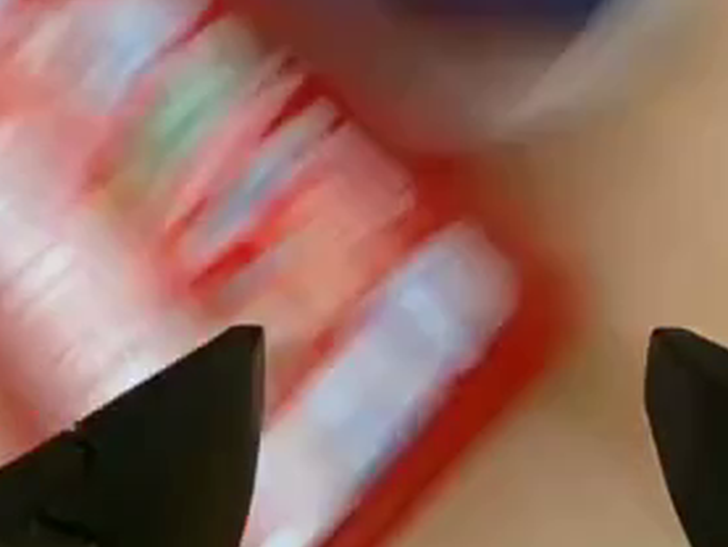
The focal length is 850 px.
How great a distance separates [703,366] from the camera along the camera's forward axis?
0.299 feet

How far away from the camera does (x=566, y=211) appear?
0.884ft

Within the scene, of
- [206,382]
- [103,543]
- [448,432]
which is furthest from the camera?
[448,432]

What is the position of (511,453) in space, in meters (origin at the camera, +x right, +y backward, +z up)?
(0.048, -0.282, -0.058)

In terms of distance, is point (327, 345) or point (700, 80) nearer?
point (327, 345)

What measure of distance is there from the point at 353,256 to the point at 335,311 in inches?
0.57

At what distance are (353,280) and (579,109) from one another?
10.6cm

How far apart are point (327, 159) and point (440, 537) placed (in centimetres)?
14.7

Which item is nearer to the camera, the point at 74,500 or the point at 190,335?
the point at 74,500

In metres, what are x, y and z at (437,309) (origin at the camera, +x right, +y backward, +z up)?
(0.017, -0.200, -0.008)

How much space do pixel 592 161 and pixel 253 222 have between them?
0.111 metres

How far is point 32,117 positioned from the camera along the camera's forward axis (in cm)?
26.0

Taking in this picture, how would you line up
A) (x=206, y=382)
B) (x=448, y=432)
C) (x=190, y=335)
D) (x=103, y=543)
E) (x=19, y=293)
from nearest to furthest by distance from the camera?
(x=103, y=543) < (x=206, y=382) < (x=448, y=432) < (x=190, y=335) < (x=19, y=293)

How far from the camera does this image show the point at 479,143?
0.282 meters

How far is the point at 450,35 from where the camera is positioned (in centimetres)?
28.5

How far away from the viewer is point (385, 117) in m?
0.234

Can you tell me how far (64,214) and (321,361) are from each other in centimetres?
9.7

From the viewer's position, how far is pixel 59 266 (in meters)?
0.256

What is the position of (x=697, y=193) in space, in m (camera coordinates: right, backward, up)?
(0.099, -0.251, 0.024)

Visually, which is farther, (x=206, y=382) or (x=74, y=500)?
(x=206, y=382)

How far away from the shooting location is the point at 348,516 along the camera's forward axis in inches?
8.41

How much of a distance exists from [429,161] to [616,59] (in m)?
0.080

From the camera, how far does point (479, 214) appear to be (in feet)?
0.718
